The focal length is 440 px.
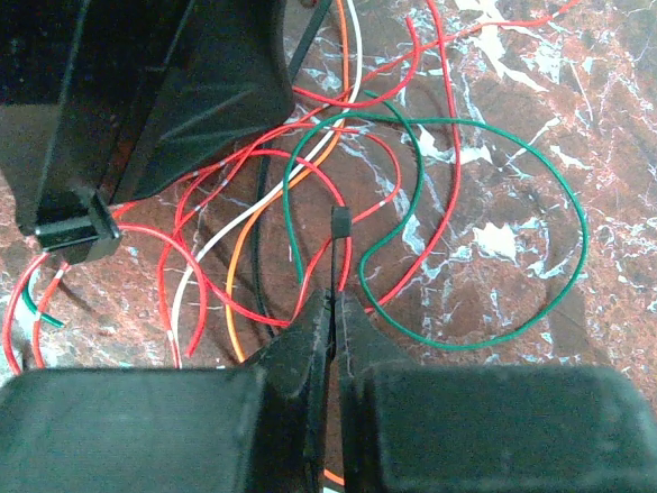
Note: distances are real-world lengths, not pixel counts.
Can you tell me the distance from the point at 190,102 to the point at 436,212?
0.348ft

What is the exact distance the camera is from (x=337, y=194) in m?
0.17

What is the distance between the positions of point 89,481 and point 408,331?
0.15m

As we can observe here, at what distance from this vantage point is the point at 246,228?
0.16 metres

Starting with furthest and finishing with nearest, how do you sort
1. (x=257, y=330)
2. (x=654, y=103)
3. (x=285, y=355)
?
1. (x=654, y=103)
2. (x=257, y=330)
3. (x=285, y=355)

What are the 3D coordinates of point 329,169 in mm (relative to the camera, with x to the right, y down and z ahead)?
(1, -31, 174)

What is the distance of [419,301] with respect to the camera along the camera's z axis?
173mm

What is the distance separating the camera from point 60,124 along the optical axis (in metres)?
0.07

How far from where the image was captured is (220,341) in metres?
0.15

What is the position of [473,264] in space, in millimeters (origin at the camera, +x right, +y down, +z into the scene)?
(60, 7, 180)

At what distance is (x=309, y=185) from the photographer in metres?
0.17

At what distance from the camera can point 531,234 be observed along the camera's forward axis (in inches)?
7.43

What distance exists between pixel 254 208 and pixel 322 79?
0.06 m

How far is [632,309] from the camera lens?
194mm

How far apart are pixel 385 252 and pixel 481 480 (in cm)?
14.6

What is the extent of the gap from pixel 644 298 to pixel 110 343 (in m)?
0.22

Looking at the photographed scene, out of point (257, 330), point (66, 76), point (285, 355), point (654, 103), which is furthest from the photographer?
point (654, 103)

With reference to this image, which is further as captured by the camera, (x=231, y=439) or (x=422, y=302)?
(x=422, y=302)

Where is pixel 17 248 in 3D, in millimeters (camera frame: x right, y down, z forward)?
(-103, 1, 147)

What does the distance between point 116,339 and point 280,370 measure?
9.3cm

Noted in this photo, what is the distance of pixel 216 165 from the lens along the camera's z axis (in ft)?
0.54

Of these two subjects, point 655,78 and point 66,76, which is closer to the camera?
point 66,76

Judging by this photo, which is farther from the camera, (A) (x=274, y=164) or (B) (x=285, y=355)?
(A) (x=274, y=164)
